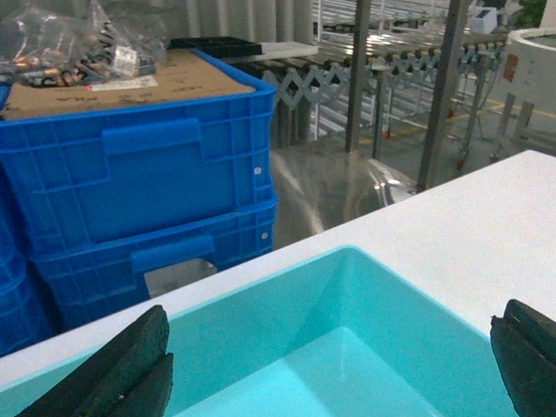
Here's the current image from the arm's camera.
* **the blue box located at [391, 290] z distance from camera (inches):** 13.4
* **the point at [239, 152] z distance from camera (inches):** 20.8
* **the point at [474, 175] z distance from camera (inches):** 30.2
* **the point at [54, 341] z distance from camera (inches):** 16.8
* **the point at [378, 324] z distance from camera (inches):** 14.4
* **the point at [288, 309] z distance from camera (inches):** 14.2
